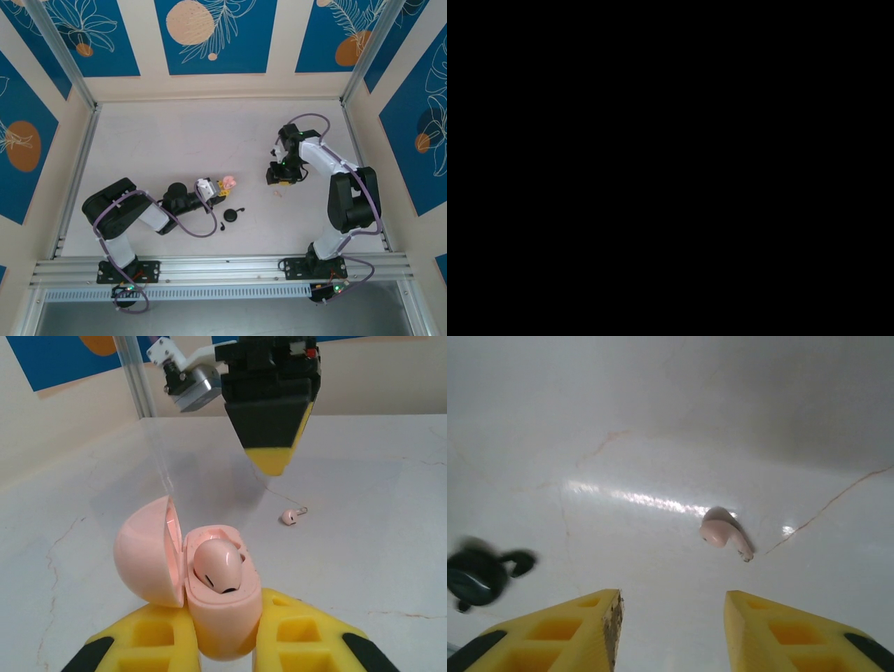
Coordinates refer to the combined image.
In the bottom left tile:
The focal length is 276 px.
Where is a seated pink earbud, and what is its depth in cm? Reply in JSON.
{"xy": [218, 568], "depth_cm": 6.9}
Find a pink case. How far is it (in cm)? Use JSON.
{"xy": [220, 615], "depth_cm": 6.5}
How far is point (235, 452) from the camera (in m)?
0.46
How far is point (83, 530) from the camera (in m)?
0.33
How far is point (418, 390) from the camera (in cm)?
51.1
